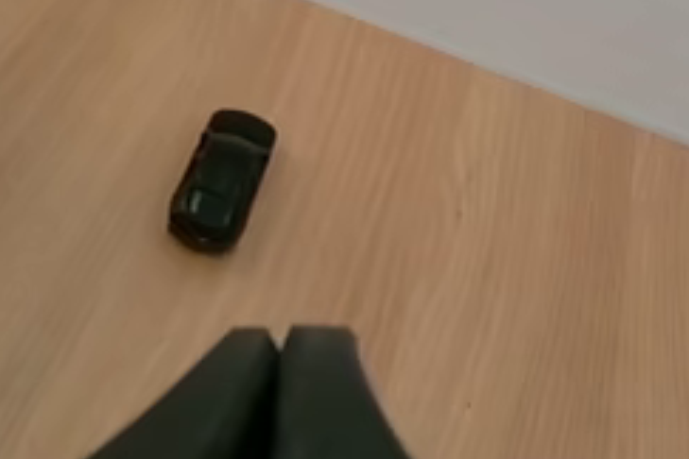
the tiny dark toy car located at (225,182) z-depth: 40 centimetres
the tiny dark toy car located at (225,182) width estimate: 3 centimetres
